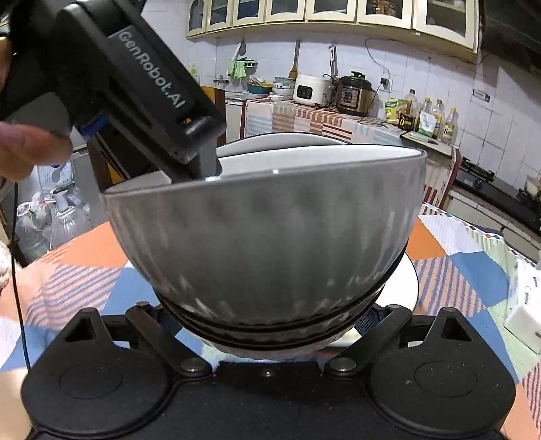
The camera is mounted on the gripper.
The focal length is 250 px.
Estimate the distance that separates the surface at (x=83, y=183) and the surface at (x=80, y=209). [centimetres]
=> 13.4
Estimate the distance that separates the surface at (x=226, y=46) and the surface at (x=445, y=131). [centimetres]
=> 201.6
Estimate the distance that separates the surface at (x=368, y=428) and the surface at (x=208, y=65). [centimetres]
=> 274.7
